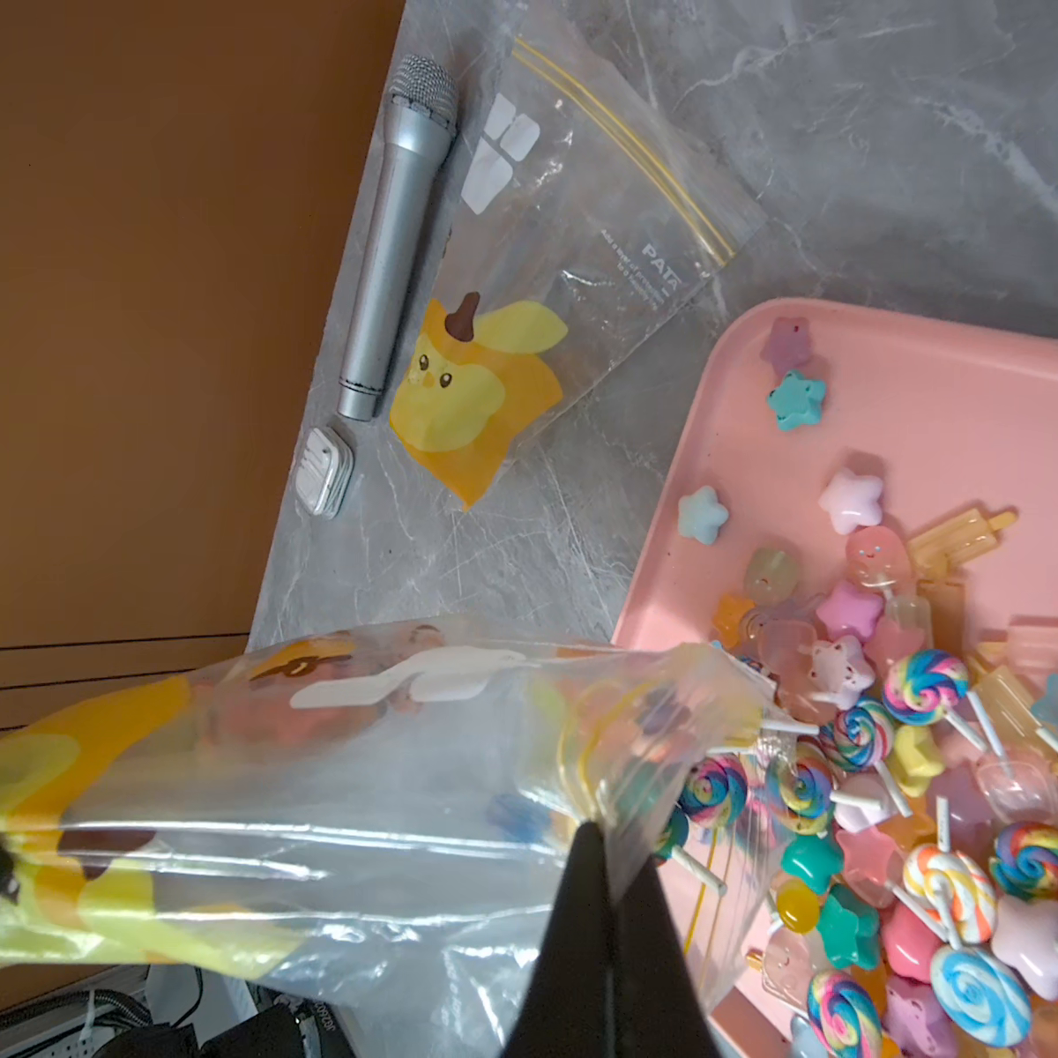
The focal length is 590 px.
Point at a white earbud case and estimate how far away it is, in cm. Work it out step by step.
Location: (323, 473)
Endpoints: (309, 512), (336, 431)
Size in the image = √((336 - 309)² + (512 - 431)²) = 85 px
Real size ≈ 6.5 cm
Distance from the camera = focal length × real size / size in the image = 590 × 6.5 / 85 = 45.1 cm
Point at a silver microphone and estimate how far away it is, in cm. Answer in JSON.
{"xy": [400, 239], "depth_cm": 42.0}
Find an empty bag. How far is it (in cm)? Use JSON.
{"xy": [562, 273], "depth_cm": 29.4}
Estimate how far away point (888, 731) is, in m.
0.21
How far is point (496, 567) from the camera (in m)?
0.37
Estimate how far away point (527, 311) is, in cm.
29.5
